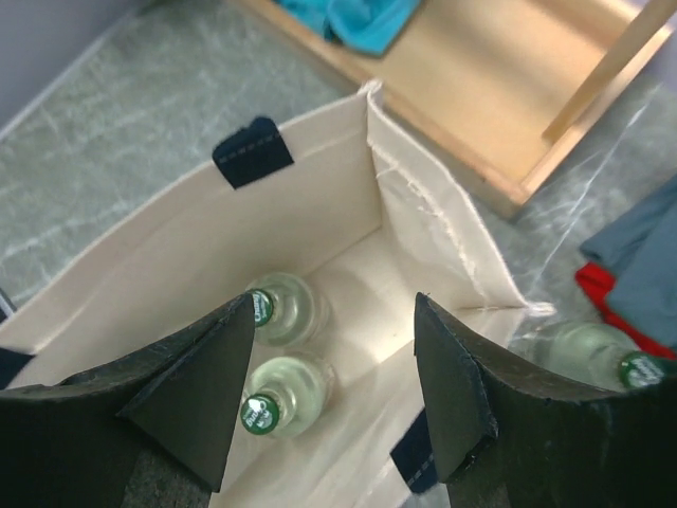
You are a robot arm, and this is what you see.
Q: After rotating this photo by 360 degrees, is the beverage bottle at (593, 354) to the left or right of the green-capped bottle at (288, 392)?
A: right
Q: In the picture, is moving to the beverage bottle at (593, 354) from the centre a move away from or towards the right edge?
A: towards
